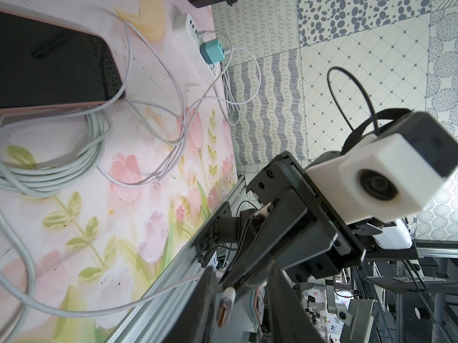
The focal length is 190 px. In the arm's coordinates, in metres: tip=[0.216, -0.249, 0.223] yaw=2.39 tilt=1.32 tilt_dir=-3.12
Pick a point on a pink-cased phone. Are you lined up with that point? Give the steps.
Pink-cased phone: pixel (29, 110)
Going straight down, the gripper lands at: (5, 255)
Offset right in the picture ≈ -0.022 m, ignoring height (the point only appears right of the landing spot because of the viewpoint)
Offset up in the picture ≈ 0.112 m
Picture right, in the arm's axes = (cos(yaw), sin(yaw)) = (cos(2.39), sin(2.39)) = (-0.731, 0.683)
Picture up, in the arm's axes = (-sin(yaw), cos(yaw)) = (-0.683, -0.731)
Move = offset right × picture right + offset up × picture up = -0.022 × (-0.731, 0.683) + 0.112 × (-0.683, -0.731) = (-0.060, -0.097) m
New position = tip + move = (0.216, -0.249) + (-0.060, -0.097) = (0.156, -0.346) m
Length of the move = √((-0.060)² + (-0.097)²) = 0.114 m
Lined up (within 0.02 m)? 0.114 ≥ 0.02, so no
